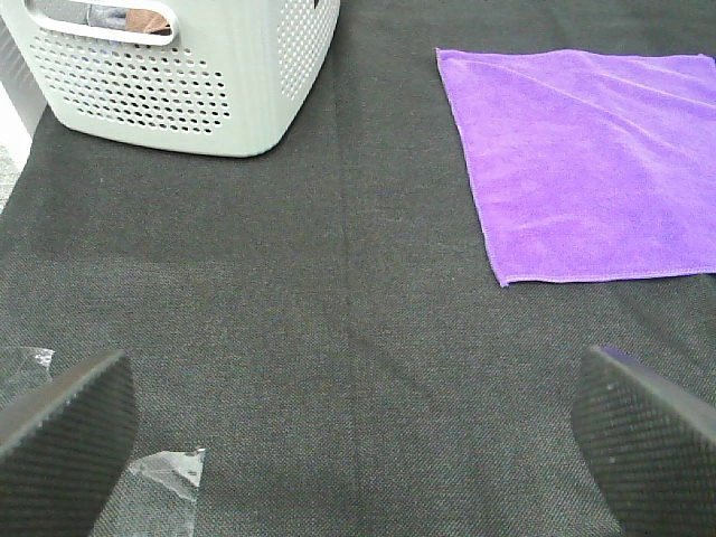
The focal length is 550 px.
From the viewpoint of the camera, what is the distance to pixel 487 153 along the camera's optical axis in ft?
1.742

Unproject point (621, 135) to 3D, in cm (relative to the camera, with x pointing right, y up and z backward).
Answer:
(26.1, 10.6, -54.7)

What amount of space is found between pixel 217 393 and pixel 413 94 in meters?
0.370

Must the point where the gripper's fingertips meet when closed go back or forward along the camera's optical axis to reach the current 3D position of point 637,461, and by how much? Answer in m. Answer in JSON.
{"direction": "back", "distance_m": 0.022}

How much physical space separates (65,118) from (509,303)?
1.402 feet

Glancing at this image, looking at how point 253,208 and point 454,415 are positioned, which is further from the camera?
point 253,208

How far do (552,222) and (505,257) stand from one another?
6.1cm

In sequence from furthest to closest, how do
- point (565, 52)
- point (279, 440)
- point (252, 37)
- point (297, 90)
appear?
1. point (565, 52)
2. point (297, 90)
3. point (252, 37)
4. point (279, 440)

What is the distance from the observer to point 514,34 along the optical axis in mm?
665

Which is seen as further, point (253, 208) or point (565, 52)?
point (565, 52)

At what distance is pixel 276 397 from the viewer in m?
0.374

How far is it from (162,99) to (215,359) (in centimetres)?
22.9

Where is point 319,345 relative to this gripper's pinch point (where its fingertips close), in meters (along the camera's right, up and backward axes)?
(-0.026, -0.042, -0.279)

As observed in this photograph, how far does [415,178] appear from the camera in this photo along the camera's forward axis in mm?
509

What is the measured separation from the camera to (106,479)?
0.107m

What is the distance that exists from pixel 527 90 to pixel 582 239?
20.5 centimetres

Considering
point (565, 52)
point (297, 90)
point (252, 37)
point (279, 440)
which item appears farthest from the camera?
point (565, 52)

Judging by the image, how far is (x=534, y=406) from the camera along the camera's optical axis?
37.5 centimetres

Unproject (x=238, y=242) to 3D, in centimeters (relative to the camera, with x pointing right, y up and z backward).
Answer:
(-9.7, 0.2, -45.8)

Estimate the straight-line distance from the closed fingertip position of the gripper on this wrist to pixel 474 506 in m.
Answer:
0.258

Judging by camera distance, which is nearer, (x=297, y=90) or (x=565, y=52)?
(x=297, y=90)

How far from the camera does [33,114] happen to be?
55.0 cm

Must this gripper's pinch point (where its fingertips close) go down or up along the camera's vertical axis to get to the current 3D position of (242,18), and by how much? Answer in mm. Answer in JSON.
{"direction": "up", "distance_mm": 198}

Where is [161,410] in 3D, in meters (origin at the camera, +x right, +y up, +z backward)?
(-0.128, -0.110, -0.368)

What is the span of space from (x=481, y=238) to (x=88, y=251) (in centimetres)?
32.2

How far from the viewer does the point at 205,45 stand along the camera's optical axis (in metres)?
0.422

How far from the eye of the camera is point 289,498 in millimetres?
335
